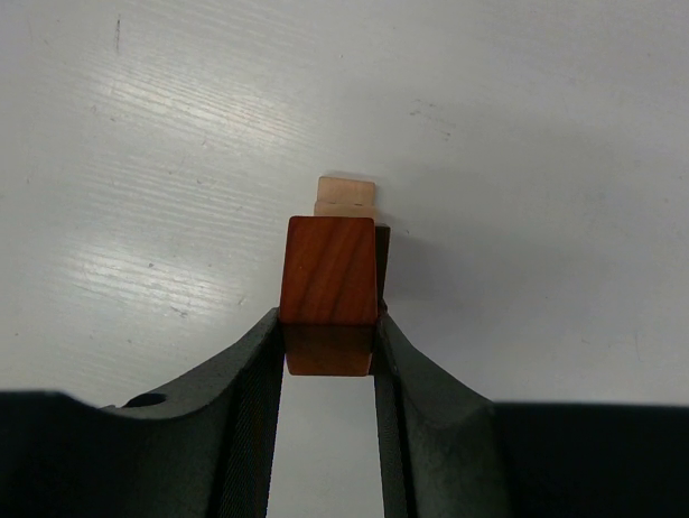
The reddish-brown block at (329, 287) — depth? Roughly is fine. roughly 0.14 metres
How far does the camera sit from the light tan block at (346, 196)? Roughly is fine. roughly 0.23 metres
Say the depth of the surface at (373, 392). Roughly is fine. roughly 0.27 metres
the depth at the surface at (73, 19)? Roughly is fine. roughly 0.23 metres
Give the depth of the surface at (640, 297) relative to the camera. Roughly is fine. roughly 0.27 metres
